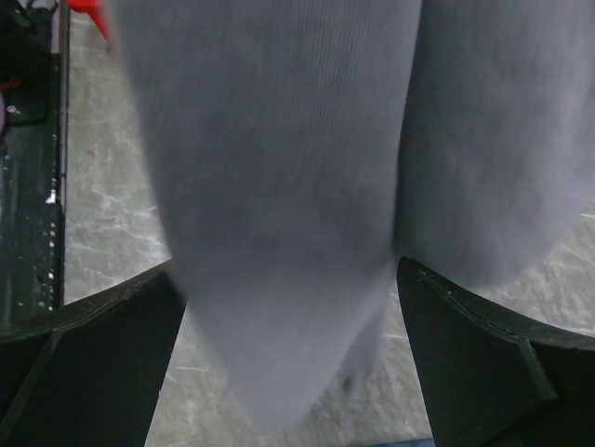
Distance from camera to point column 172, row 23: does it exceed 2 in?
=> yes
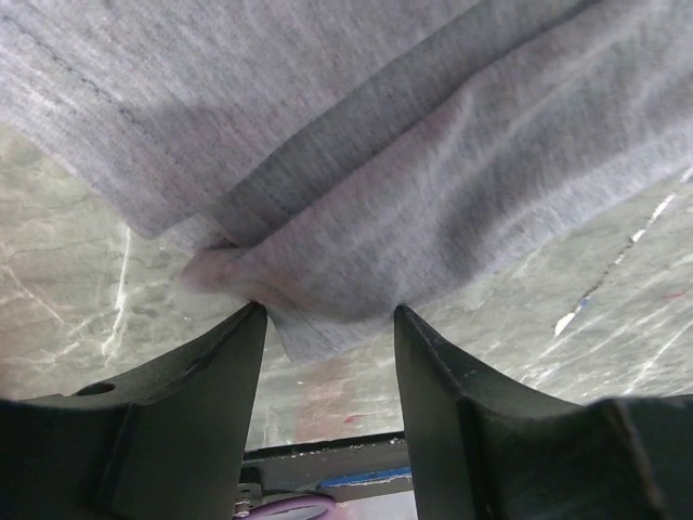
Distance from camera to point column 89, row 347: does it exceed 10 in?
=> no
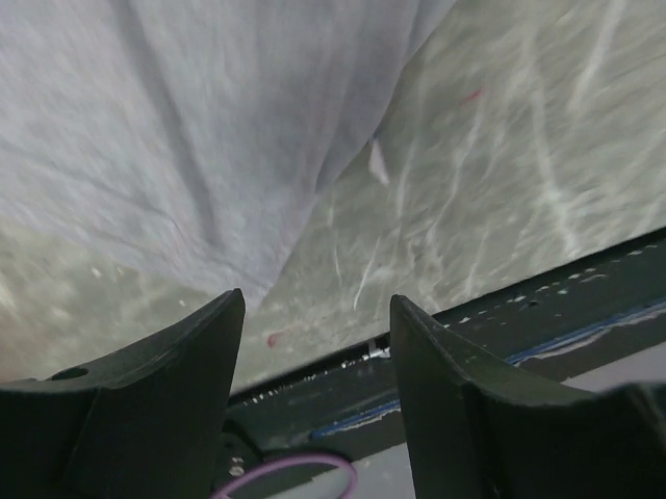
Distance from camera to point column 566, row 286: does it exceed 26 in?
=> no
